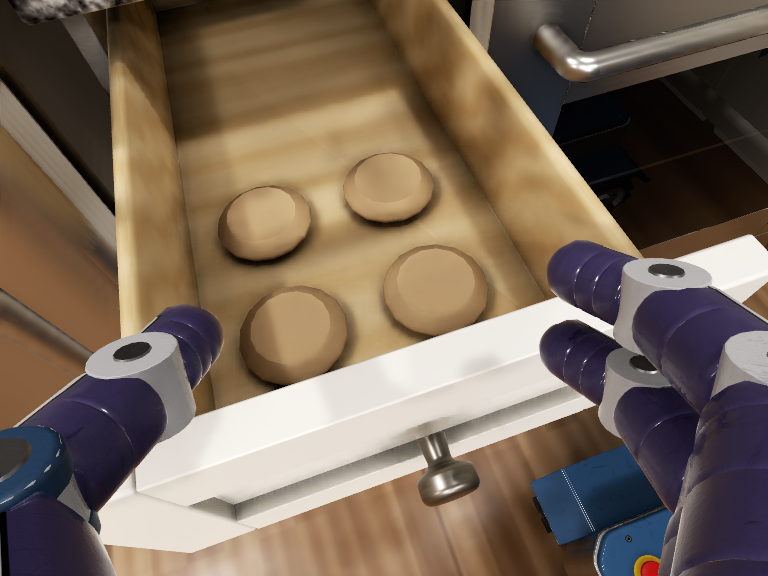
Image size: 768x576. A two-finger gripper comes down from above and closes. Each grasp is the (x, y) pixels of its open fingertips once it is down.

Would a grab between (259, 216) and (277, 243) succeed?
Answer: No

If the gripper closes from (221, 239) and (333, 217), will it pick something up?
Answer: No

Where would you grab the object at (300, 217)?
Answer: [[283, 273], [285, 186]]

